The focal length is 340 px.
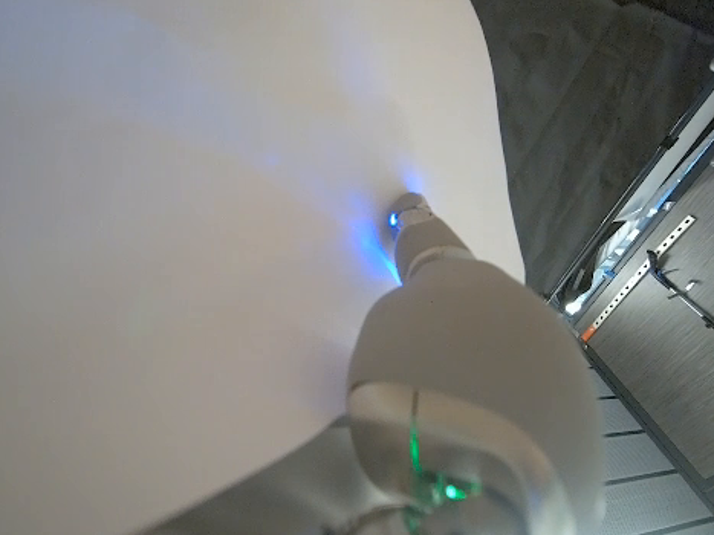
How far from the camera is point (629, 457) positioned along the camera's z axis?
180.9 cm

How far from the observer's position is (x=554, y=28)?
731 mm

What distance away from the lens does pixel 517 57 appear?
0.763 m

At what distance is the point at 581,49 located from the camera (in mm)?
761

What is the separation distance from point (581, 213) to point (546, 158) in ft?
0.787

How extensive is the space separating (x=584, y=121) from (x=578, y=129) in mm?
19

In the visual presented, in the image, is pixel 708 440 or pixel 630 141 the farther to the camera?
pixel 708 440

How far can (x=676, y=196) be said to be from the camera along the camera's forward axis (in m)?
1.836

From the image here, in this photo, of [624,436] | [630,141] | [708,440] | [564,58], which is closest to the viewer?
[564,58]

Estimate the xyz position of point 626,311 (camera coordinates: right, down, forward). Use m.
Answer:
(1.610, 0.244, 2.037)

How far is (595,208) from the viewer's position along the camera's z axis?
1.031 meters

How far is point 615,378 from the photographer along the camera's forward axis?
2067 millimetres

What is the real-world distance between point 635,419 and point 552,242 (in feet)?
5.156

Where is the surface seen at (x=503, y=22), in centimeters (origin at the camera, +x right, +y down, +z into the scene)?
(30.3, -46.7, 71.6)

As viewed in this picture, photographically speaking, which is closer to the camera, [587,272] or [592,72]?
[592,72]

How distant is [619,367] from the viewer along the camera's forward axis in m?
2.048

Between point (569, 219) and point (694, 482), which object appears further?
point (694, 482)

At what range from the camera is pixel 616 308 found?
2.087m

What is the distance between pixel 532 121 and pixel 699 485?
6.538 feet

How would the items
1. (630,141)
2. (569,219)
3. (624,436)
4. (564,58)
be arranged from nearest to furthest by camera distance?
(564,58), (630,141), (569,219), (624,436)

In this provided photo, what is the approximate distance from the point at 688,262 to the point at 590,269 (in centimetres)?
49.7

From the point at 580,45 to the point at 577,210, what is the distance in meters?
0.436

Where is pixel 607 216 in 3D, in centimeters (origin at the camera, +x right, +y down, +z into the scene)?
(77.0, -14.4, 105.1)
